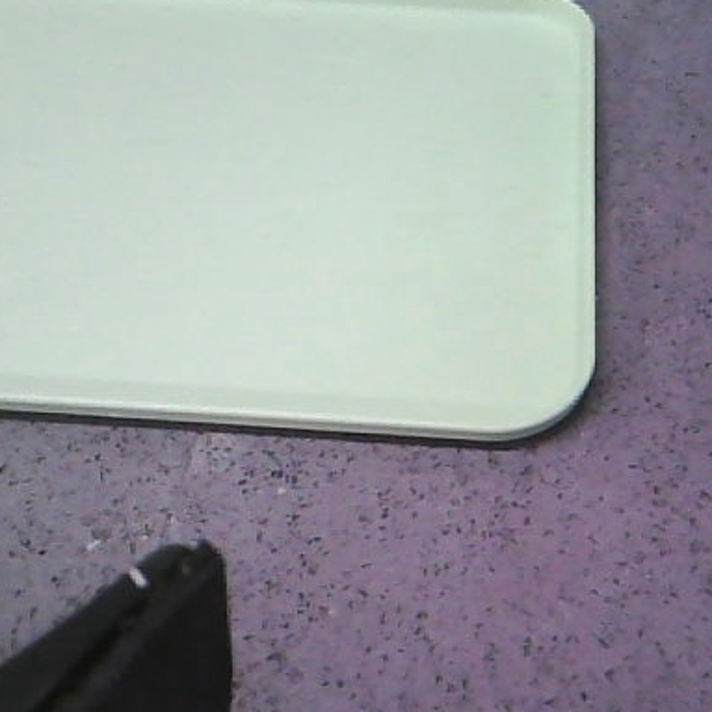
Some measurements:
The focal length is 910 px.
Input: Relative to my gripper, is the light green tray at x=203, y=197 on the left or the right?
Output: Left.
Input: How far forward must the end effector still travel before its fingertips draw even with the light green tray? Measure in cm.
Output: About 27.2 cm.
